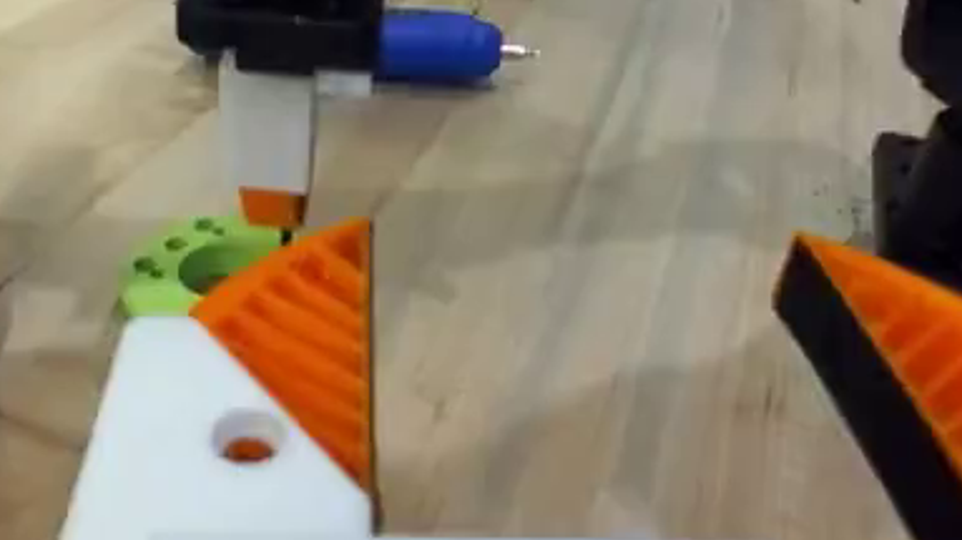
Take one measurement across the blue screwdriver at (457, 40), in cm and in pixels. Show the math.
Physical size ≈ 4.4 cm
Endpoints: (457, 13), (457, 84)
Apparent size = 84 − 13 = 71 px
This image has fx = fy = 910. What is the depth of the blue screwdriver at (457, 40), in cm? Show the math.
Depth = focal length × physical size ÷ apparent size = 910 × 4.4 ÷ 71 = 56.4 cm
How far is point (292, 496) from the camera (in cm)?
12.3
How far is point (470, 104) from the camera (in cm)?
58.2
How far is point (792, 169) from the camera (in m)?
0.53
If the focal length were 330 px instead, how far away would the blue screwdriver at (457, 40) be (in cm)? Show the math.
Depth = focal length × physical size ÷ apparent size = 330 × 4.4 ÷ 71 = 20.5 cm
